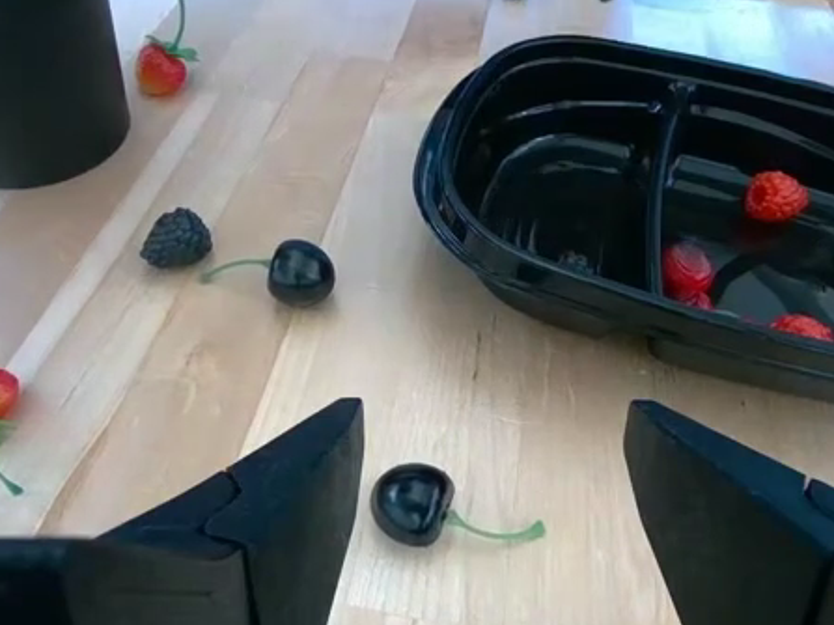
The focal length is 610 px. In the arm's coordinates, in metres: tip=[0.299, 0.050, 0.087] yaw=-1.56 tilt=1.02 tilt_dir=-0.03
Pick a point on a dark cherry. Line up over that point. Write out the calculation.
Dark cherry: pixel (411, 502)
Going straight down, the gripper lands at: (458, 579)
Gap right in the image ≈ -0.015 m
Gap up in the image ≈ 0.016 m
Image right, in the arm's axes = (cos(yaw), sin(yaw)) = (cos(-1.56), sin(-1.56)) = (0.011, -1.000)
Image up, in the arm's axes = (-sin(yaw), cos(yaw)) = (1.000, 0.011)
Move = gap right × image right + gap up × image up = -0.015 × (0.011, -1.000) + 0.016 × (1.000, 0.011) = (0.016, 0.015) m
Goal = tip + move = (0.299, 0.050) + (0.016, 0.015) = (0.315, 0.065) m
Length of the move = √(0.016² + 0.015²) = 0.022 m
Already lined up (within 0.02 m)? 0.022 ≥ 0.02, so no
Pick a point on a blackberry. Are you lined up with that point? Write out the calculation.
Blackberry: pixel (180, 237)
Going straight down, the gripper lands at: (458, 579)
Gap right in the image ≈ -0.111 m
Gap up in the image ≈ 0.120 m
Image right, in the arm's axes = (cos(yaw), sin(yaw)) = (cos(-1.56), sin(-1.56)) = (0.011, -1.000)
Image up, in the arm's axes = (-sin(yaw), cos(yaw)) = (1.000, 0.011)
Move = gap right × image right + gap up × image up = -0.111 × (0.011, -1.000) + 0.120 × (1.000, 0.011) = (0.119, 0.112) m
Goal = tip + move = (0.299, 0.050) + (0.119, 0.112) = (0.418, 0.162) m
Length of the move = √(0.119² + 0.112²) = 0.163 m
Lined up (within 0.02 m)? 0.163 ≥ 0.02, so no
